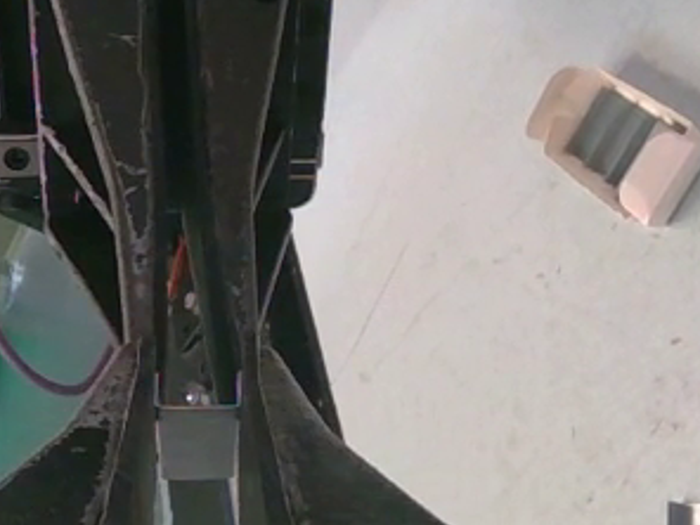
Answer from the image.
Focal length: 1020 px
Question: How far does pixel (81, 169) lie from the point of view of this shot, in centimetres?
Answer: Roughly 19.1 cm.

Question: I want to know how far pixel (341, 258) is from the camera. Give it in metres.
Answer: Roughly 0.491 m.

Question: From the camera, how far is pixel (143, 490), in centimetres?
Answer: Roughly 9.3 cm.

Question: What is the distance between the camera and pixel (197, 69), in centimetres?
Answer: Roughly 16.9 cm.

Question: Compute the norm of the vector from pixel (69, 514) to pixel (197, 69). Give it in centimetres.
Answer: Roughly 10.2 cm.

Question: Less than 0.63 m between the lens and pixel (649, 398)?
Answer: Yes.

